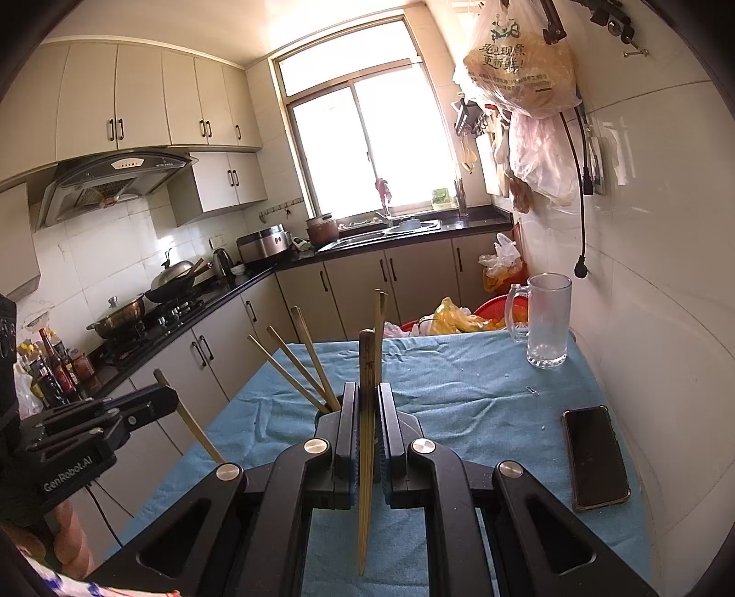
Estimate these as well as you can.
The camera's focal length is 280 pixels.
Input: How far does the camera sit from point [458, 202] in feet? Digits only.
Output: 6
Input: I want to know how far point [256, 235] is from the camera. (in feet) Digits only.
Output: 5
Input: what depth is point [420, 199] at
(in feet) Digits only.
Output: 6
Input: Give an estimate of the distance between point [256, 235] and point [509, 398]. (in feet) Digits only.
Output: 5
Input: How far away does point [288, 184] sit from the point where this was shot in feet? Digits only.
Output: 7
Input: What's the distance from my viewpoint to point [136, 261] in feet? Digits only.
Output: 4
